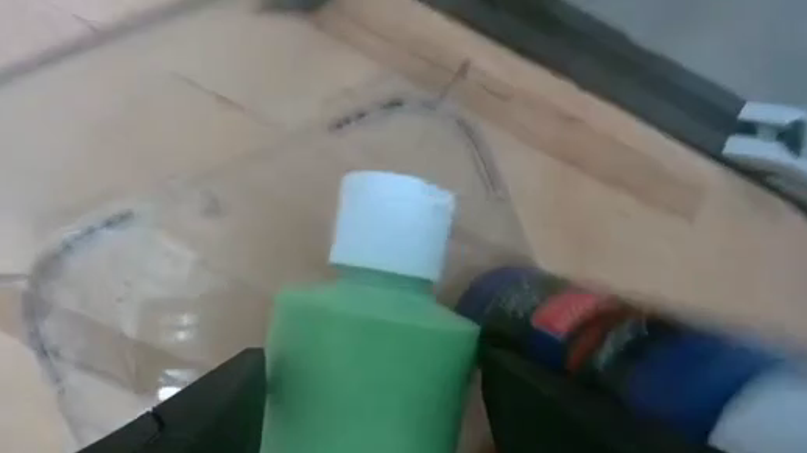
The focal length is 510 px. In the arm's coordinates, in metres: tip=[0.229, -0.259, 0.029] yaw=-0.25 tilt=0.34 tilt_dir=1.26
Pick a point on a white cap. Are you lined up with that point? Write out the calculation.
White cap: at (393, 226)
Going straight down, the gripper lands at: (386, 368)
Offset right in the picture ≈ 0.002 m
Offset up in the picture ≈ 0.032 m
Picture right, in the arm's axes = (cos(yaw), sin(yaw)) = (cos(-0.25), sin(-0.25)) = (0.969, -0.247)
Picture up, in the arm's axes = (-sin(yaw), cos(yaw)) = (0.247, 0.969)
Move = offset right × picture right + offset up × picture up = 0.002 × (0.969, -0.247) + 0.032 × (0.247, 0.969) = (0.010, 0.031) m
New position = tip + move = (0.229, -0.259) + (0.010, 0.031) = (0.239, -0.228) m
Distance to move = √(0.010² + 0.031²) = 0.033 m
Lined up (within 0.02 m)? 0.033 ≥ 0.02, so no
